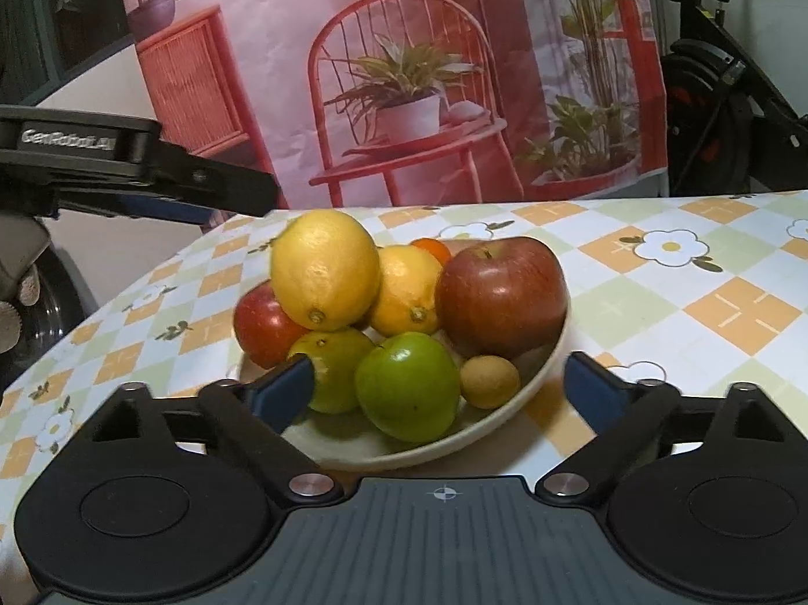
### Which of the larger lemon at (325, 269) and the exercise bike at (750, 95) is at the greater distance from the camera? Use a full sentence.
Depth comparison of the larger lemon at (325, 269) and the exercise bike at (750, 95): the farther is the exercise bike.

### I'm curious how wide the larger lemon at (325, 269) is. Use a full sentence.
Side to side, the width of the larger lemon at (325, 269) is about 5.4cm.

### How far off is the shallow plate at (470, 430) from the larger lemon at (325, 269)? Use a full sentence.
The distance separating the larger lemon at (325, 269) and the shallow plate at (470, 430) is roughly 9.2cm.

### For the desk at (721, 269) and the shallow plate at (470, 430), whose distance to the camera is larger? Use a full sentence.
Between the desk at (721, 269) and the shallow plate at (470, 430), the greater distance from the camera belongs to the desk.

